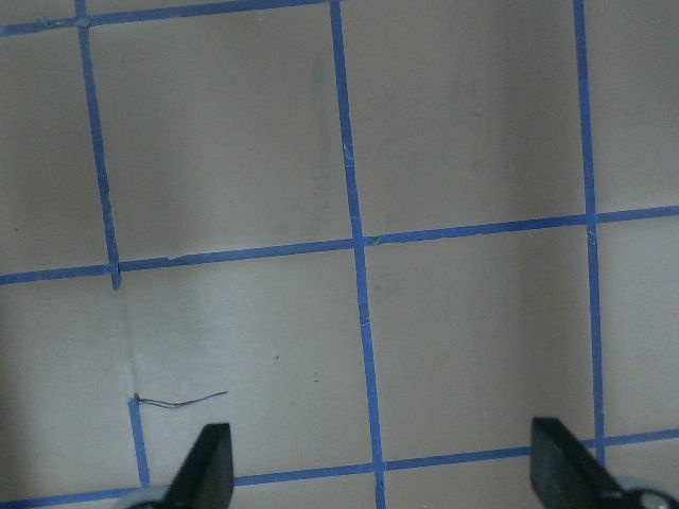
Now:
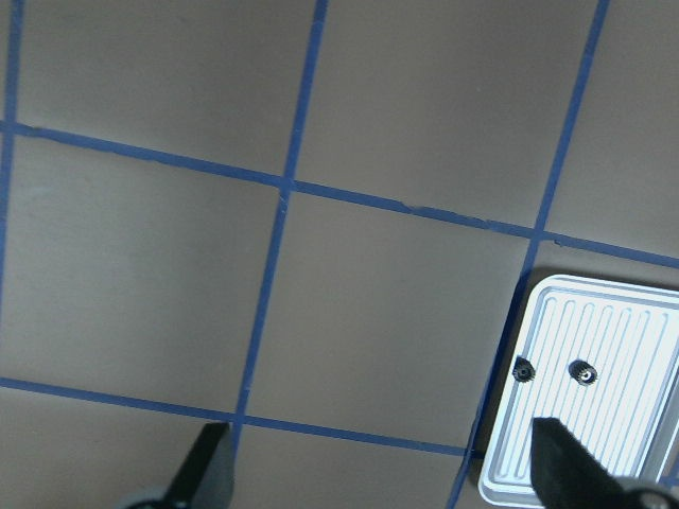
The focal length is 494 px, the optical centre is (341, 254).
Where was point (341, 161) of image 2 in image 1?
[631, 185]
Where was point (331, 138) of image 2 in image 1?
[618, 169]
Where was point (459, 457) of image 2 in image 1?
out of view
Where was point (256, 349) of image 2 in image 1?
[599, 372]
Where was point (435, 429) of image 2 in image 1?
out of view
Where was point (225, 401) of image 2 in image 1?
[583, 429]
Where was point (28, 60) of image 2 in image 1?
[363, 186]
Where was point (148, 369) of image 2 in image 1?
[510, 419]
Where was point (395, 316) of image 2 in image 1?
out of view
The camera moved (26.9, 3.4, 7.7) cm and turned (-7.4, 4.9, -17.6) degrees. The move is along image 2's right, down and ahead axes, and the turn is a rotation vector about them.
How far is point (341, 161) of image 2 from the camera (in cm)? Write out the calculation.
Same point in image 1: (631, 185)
Lens distortion: small
Without the rotation = (631, 185) rotated by (7.4, -4.9, 17.6) degrees = (597, 207)
Parallax in x = 597 − 341 = 256 px
Pixels from centre = 597 − 341 = 256 px
Depth = (focal length × move right − pixels from centre × move ahead) ÷ parallax = (494 × 26.9 − 256 × 7.7) ÷ 256 = (13288.6 − 1971.2) ÷ 256 = 11317.4 ÷ 256 = 44.2 cm
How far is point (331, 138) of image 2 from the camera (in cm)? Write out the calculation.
Same point in image 1: (618, 169)
Lens distortion: small
Without the rotation = (618, 169) rotated by (7.4, -4.9, 17.6) degrees = (592, 188)
Parallax in x = 592 − 331 = 261 px
Pixels from centre = 592 − 341 = 251 px
Depth = (focal length × move right − pixels from centre × move ahead) ÷ parallax = (494 × 26.9 − 251 × 7.7) ÷ 261 = (13288.6 − 1932.7) ÷ 261 = 11355.9 ÷ 261 = 43.5 cm
